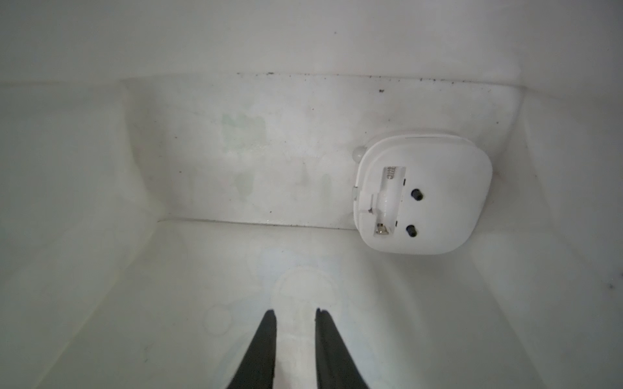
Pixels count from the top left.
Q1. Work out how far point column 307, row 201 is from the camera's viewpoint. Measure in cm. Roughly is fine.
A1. 17

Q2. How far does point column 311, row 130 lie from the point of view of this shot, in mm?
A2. 155

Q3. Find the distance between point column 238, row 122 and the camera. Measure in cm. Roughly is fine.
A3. 16

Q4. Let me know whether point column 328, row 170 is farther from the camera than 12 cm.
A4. yes

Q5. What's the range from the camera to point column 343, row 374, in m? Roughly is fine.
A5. 0.06

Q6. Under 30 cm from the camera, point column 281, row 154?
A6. yes

